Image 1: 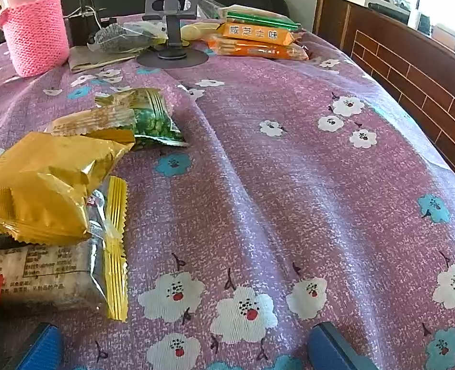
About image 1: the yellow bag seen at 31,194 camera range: 8.4 cm
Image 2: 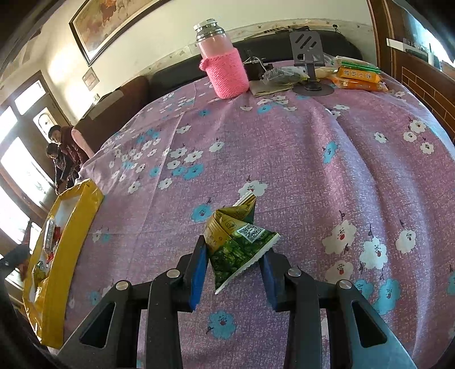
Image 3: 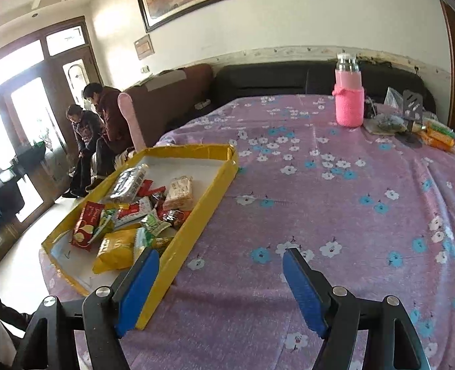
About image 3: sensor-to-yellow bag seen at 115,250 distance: 20.4 cm
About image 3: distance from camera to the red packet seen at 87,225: 24.7 cm
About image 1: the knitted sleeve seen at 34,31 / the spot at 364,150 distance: 35.4 cm
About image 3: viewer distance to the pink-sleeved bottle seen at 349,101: 39.8 cm
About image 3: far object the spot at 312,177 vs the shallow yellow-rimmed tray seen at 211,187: the spot at 312,177
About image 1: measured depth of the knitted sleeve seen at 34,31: 25.7 cm
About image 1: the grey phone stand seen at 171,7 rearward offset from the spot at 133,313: 17.8 cm
